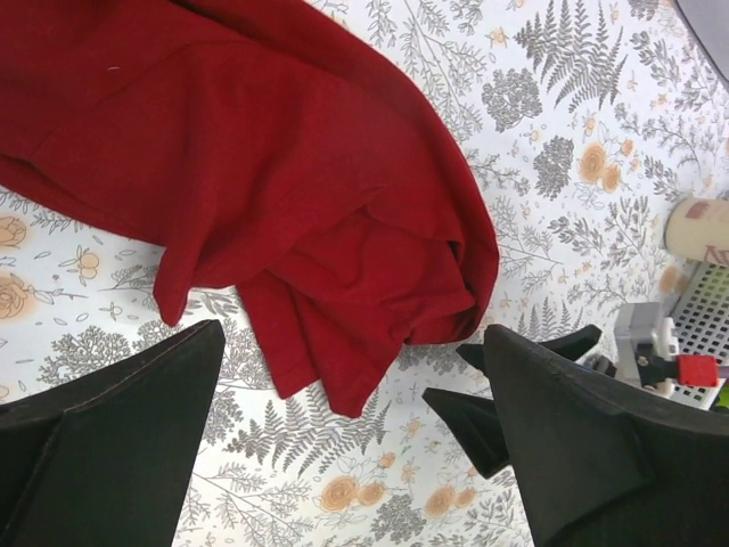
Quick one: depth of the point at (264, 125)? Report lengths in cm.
27.0

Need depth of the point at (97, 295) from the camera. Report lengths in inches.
11.2

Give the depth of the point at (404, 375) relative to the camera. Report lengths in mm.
429

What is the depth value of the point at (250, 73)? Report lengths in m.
0.263

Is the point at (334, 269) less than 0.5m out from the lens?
yes

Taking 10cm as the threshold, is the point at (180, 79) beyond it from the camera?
yes

